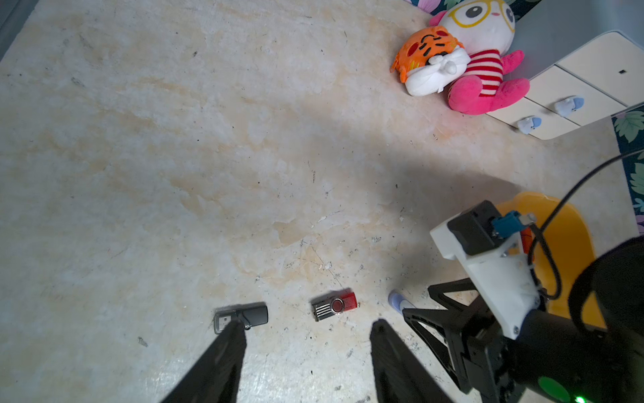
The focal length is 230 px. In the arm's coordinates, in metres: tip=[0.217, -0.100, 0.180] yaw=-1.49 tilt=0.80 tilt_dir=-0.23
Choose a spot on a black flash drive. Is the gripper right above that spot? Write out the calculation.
Black flash drive: pixel (249, 315)
Where the gripper would land: (267, 293)
Error right in the image ≈ -0.019 m
Error up in the image ≈ -0.020 m
Image right, in the arm's axes = (cos(yaw), sin(yaw)) = (cos(-1.49), sin(-1.49)) = (0.081, -0.997)
Image up, in the arm's axes = (-sin(yaw), cos(yaw)) = (0.997, 0.081)
Move = error right × image right + error up × image up = -0.019 × (0.081, -0.997) + (-0.020) × (0.997, 0.081) = (-0.021, 0.017) m
Goal = tip + move = (0.217, -0.100) + (-0.021, 0.017) = (0.196, -0.083) m
Distance to move = √((-0.021)² + 0.017²) = 0.027 m
Lined up (within 0.02 m)? 0.027 ≥ 0.02, so no
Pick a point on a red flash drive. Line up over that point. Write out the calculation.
Red flash drive: pixel (335, 306)
Where the gripper would land: (267, 293)
Error right in the image ≈ 0.077 m
Error up in the image ≈ -0.015 m
Image right, in the arm's axes = (cos(yaw), sin(yaw)) = (cos(-1.49), sin(-1.49)) = (0.081, -0.997)
Image up, in the arm's axes = (-sin(yaw), cos(yaw)) = (0.997, 0.081)
Move = error right × image right + error up × image up = 0.077 × (0.081, -0.997) + (-0.015) × (0.997, 0.081) = (-0.009, -0.078) m
Goal = tip + move = (0.217, -0.100) + (-0.009, -0.078) = (0.208, -0.178) m
Distance to move = √((-0.009)² + (-0.078)²) = 0.079 m
Lined up before moving (within 0.02 m)? 0.079 ≥ 0.02, so no
